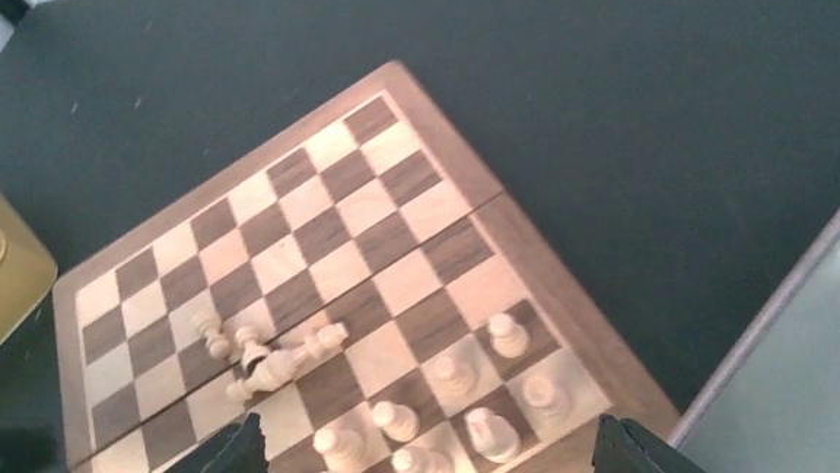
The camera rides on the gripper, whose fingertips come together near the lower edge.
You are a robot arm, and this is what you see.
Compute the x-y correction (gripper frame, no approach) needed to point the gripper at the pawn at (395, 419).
Left: 13 millimetres / down: 101 millimetres.
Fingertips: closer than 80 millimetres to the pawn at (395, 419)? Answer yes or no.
No.
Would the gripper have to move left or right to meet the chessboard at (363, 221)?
Left.
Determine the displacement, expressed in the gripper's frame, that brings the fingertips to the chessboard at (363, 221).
Left: 36 millimetres / down: 56 millimetres / forward: 232 millimetres.
